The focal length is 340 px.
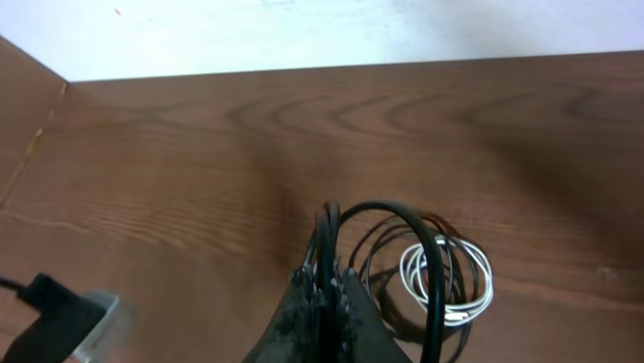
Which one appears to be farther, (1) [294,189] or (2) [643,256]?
(1) [294,189]

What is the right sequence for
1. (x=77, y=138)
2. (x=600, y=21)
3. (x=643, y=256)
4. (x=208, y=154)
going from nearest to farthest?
1. (x=643, y=256)
2. (x=600, y=21)
3. (x=208, y=154)
4. (x=77, y=138)

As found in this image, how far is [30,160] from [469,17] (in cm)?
93.0

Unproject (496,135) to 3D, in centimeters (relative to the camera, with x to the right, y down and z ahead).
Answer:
(24.4, -6.5, 47.4)

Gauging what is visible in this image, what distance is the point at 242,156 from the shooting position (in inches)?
23.08

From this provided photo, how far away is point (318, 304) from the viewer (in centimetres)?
7.8

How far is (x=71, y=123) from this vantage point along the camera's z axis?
76.4 centimetres

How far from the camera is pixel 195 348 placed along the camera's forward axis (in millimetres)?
479

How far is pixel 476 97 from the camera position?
0.503 m

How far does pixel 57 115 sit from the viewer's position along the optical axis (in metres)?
0.793

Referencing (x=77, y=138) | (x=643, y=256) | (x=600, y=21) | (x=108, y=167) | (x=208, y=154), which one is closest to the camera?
(x=643, y=256)

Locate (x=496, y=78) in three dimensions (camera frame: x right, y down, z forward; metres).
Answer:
(0.261, -0.154, 0.505)

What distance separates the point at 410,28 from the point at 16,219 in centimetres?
84.9

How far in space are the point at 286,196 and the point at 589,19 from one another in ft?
1.539

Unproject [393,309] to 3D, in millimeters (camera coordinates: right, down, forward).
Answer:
(90, 161, 427)

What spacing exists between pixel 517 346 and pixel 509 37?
40.2 centimetres

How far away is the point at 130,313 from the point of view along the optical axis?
53.0 cm

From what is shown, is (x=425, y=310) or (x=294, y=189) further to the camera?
(x=294, y=189)

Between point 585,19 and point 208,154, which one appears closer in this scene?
point 585,19

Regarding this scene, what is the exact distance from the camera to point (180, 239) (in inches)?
21.91

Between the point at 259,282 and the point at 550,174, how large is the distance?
16.43 inches

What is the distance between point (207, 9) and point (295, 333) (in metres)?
0.579

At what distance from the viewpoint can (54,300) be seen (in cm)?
23.2
